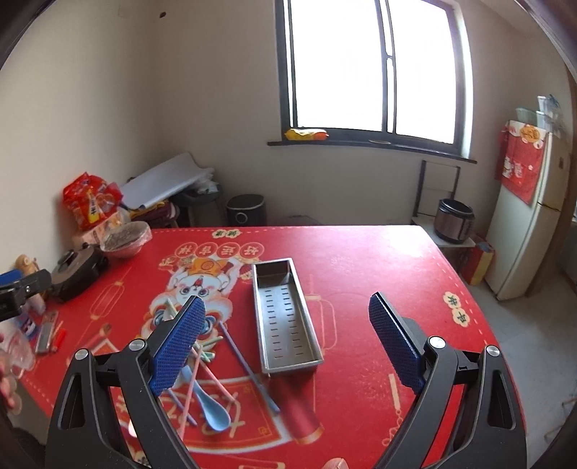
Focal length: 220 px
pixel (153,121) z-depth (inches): 45.3
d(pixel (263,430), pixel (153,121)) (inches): 64.9
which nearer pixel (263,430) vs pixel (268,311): pixel (263,430)
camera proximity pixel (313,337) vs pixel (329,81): pixel (313,337)
